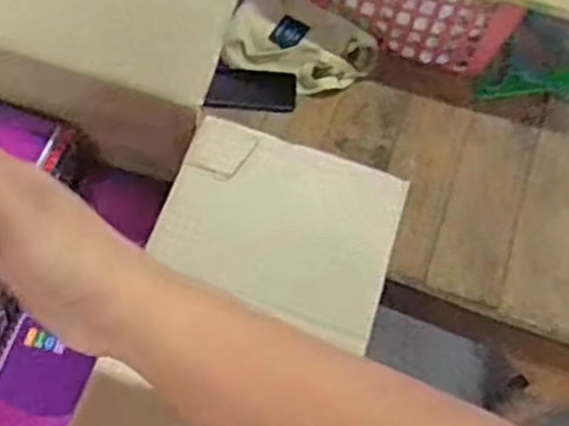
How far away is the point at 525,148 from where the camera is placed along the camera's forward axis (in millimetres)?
1290

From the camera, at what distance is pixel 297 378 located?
0.374 metres

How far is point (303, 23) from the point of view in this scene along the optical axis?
1.326 m

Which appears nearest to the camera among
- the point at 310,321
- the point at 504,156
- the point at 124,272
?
the point at 124,272

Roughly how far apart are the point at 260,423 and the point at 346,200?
17.2cm

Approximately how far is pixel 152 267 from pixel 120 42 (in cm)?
23.8

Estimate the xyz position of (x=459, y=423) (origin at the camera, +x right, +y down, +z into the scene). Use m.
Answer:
(0.077, 0.095, 0.370)

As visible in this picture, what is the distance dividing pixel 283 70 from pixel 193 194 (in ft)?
2.766

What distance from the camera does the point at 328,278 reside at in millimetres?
483

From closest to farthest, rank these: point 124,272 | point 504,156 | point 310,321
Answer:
point 124,272, point 310,321, point 504,156

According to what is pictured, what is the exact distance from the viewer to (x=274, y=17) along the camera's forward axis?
1.304 meters

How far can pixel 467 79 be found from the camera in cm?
134.0

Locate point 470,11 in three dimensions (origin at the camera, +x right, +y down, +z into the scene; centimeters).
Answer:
(27.3, -30.6, 121.2)

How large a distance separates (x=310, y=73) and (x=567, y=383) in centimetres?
62.1

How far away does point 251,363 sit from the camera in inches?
14.61

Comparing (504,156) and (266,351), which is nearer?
(266,351)

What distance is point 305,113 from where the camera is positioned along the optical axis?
1.270 metres

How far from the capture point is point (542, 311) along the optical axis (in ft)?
3.879

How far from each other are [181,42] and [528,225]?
824 mm

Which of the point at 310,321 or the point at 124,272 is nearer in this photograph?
the point at 124,272

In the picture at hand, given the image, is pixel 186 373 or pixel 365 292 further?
pixel 365 292

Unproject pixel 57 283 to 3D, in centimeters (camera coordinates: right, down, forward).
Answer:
(-10.3, 3.1, 33.7)

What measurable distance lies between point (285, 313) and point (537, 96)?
0.980 metres
